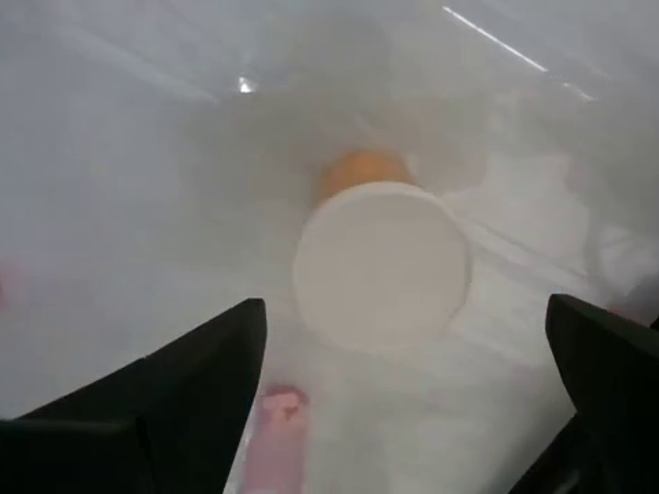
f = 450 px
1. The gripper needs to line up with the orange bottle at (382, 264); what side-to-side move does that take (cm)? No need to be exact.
1 cm to the left
